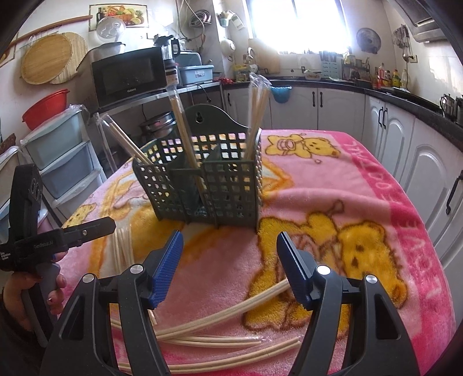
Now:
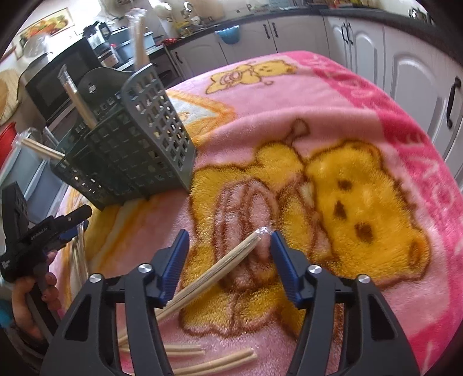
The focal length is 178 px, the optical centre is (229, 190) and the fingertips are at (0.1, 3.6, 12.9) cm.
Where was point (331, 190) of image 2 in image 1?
[351, 250]
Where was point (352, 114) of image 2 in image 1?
[373, 203]
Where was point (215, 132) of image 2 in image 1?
[279, 193]
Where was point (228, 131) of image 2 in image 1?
[290, 196]
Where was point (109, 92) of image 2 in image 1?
[213, 129]
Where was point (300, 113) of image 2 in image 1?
[341, 196]
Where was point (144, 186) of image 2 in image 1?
[222, 216]
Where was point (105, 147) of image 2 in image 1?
[212, 178]
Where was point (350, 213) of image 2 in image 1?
[360, 265]
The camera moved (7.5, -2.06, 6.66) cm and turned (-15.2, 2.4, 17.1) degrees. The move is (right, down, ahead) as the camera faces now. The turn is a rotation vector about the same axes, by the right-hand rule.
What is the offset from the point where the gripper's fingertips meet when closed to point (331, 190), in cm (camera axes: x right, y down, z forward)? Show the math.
Match in image 1: (351, 250)
Lens distortion: too large to triangulate
Estimated depth: about 12.7 cm
Right of the camera: about 8.2 cm
Down from the camera: about 0.0 cm
From the fingertips = (right, down, depth) - fingertips = (8.2, 0.0, 12.7) - (0.1, 3.6, 12.9) = (8.1, -3.6, -0.2) cm
Between the fingers? no
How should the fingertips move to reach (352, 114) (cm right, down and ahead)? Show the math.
Match in image 1: (373, 203)
Lens distortion: too large to triangulate
Estimated depth: about 14.8 cm
Right of the camera: about 13.6 cm
Down from the camera: about -8.3 cm
From the fingertips = (right, down, depth) - fingertips = (13.6, -8.3, 14.8) - (0.1, 3.6, 12.9) = (13.5, -11.9, 1.9) cm
Between the fingers? no
